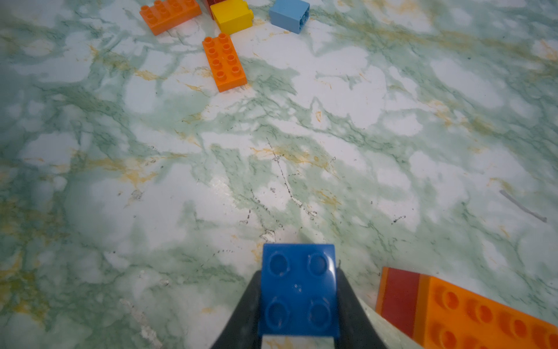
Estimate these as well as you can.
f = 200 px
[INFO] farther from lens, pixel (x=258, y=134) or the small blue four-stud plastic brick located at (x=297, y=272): pixel (x=258, y=134)
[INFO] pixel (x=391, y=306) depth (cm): 13.3
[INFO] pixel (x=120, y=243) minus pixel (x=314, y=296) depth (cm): 7.7
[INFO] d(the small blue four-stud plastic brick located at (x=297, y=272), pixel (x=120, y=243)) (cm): 16.0
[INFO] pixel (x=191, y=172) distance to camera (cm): 18.0
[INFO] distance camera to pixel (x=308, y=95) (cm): 21.3
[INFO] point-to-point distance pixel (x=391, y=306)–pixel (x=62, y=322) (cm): 23.2
